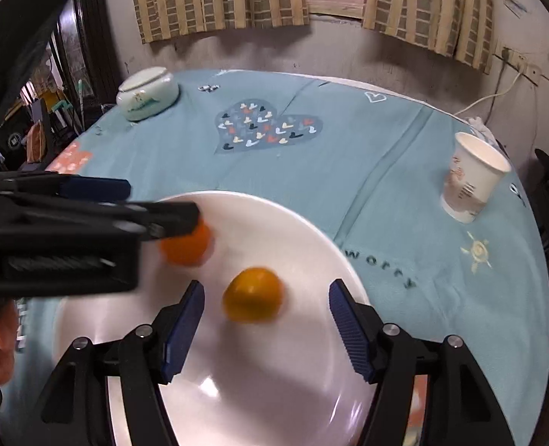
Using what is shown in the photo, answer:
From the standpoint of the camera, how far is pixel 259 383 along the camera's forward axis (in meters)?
0.13

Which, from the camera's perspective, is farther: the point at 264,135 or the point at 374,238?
the point at 264,135

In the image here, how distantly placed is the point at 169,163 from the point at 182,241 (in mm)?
164

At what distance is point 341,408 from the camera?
10.7cm

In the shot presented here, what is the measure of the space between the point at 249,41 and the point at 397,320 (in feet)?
3.54

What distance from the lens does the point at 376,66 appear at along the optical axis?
2.256 feet

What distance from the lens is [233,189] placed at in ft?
0.81

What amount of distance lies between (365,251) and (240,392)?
6.04 inches

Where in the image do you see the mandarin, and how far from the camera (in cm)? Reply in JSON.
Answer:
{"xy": [185, 247], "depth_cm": 16.9}

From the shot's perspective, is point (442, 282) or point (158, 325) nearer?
point (158, 325)

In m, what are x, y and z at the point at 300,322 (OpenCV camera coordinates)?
(0.019, 0.071, 0.157)

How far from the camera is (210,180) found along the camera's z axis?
0.26 metres

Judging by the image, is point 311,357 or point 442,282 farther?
point 442,282

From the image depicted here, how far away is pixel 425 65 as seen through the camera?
0.58 metres

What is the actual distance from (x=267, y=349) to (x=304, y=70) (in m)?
0.99

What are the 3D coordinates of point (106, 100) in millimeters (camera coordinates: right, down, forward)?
(-1076, -799, 1073)

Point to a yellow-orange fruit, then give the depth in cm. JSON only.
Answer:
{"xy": [253, 293], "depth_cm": 15.0}

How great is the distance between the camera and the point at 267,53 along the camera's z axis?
81.1 cm

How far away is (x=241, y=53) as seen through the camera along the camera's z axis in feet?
2.76

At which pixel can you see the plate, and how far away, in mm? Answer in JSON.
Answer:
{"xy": [321, 241], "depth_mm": 166}
